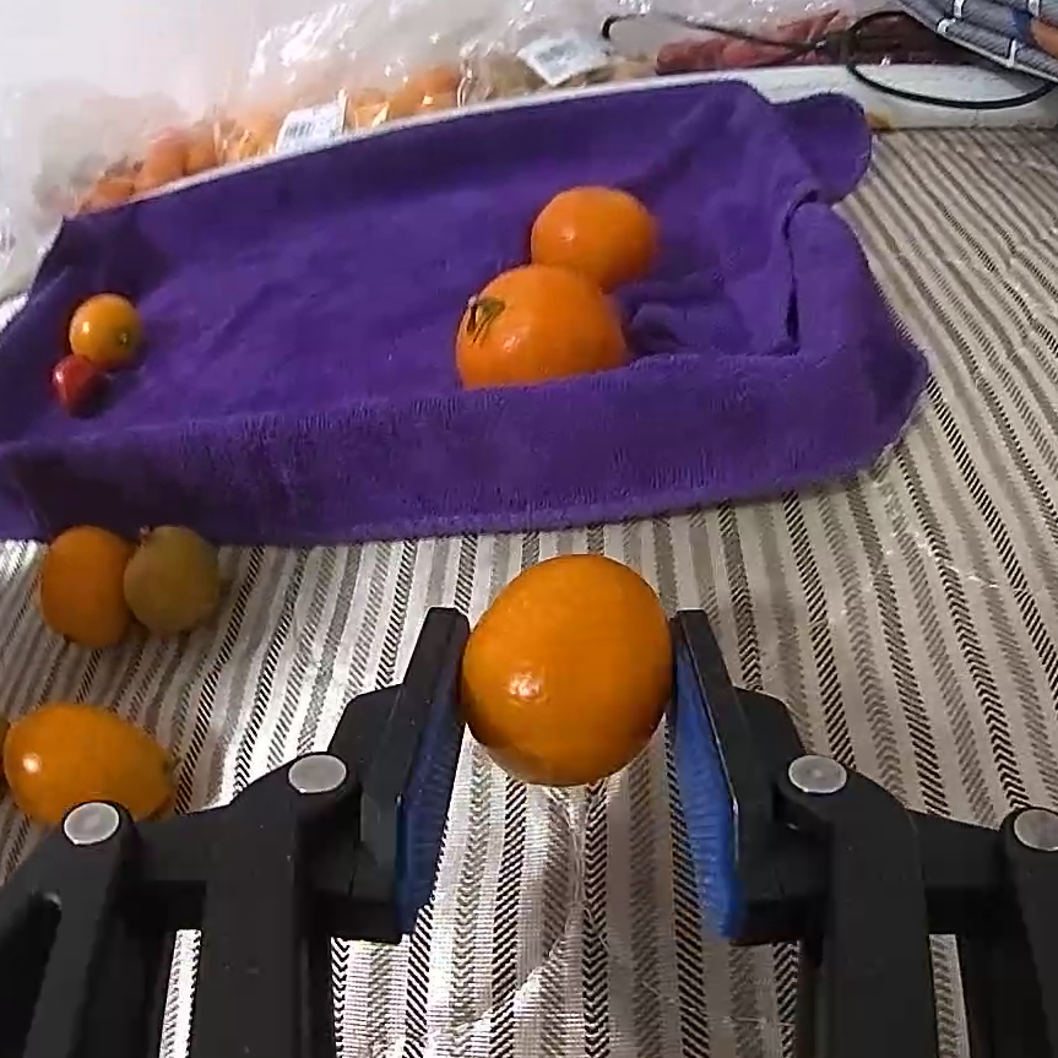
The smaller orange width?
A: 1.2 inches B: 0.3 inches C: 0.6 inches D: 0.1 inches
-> A
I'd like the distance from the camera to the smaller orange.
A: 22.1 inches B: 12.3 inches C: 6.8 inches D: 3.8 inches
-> D
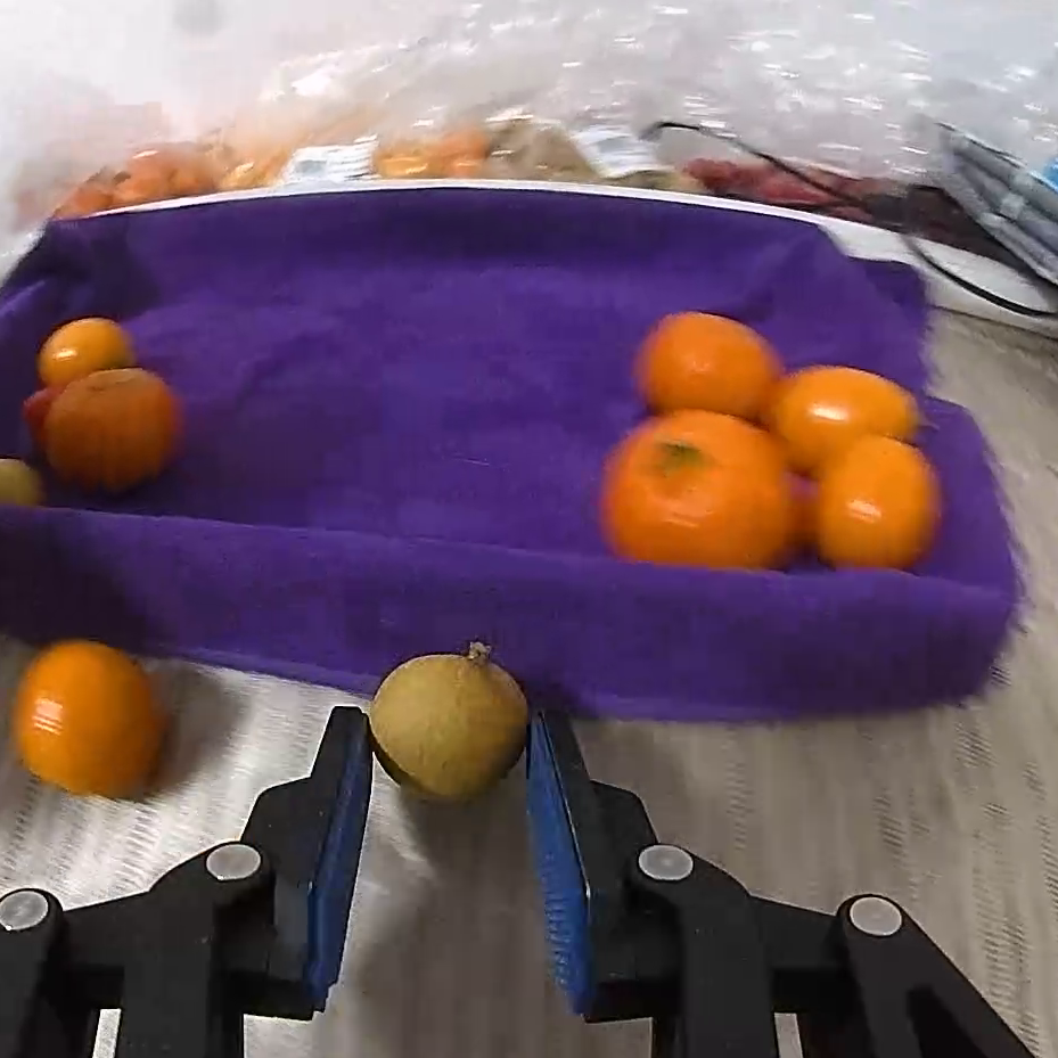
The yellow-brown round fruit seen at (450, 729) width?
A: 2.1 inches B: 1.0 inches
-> B
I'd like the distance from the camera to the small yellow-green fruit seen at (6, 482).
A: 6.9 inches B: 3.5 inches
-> A
